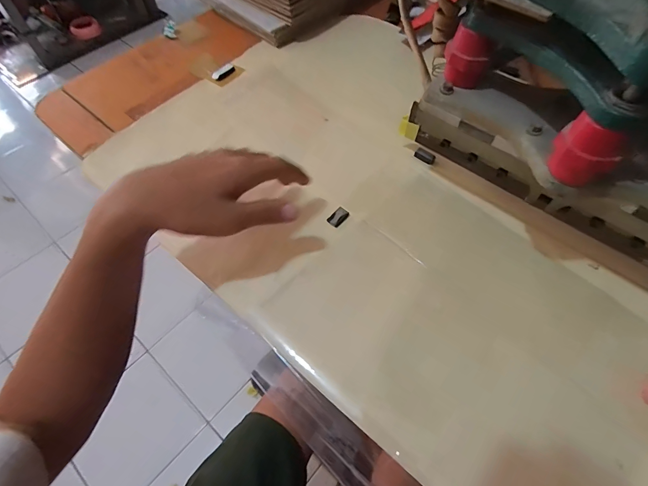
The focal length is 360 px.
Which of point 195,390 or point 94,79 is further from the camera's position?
point 195,390

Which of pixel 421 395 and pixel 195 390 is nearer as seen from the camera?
pixel 421 395

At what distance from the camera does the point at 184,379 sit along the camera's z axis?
104.4 centimetres

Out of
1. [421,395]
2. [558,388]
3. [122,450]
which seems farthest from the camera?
[122,450]

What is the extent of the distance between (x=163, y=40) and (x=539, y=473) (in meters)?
0.736

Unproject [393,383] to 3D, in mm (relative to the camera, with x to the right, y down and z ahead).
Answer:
(69, 138, 354)

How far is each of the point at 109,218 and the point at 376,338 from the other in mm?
263

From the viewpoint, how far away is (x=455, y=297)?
36.2 cm

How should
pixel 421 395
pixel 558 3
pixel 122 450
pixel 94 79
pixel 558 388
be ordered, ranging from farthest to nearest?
pixel 122 450
pixel 94 79
pixel 421 395
pixel 558 388
pixel 558 3

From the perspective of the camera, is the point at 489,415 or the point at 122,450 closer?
the point at 489,415

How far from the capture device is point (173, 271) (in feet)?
3.055

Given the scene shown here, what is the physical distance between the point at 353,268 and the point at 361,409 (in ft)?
0.446

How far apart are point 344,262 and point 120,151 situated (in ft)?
1.017

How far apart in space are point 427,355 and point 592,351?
5.46 inches

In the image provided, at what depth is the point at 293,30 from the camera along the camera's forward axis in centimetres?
54.7

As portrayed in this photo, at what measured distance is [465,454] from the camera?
1.009 feet

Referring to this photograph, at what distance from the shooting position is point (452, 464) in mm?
306

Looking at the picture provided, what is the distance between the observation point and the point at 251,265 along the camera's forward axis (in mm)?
355

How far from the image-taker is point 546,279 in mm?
342

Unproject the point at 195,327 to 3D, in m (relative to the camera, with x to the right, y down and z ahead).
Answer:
(-0.368, 0.242, 1.026)

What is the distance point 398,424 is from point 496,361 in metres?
0.108

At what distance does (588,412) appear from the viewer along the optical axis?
0.940ft

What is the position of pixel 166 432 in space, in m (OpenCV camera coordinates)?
(-0.454, 0.546, 1.034)
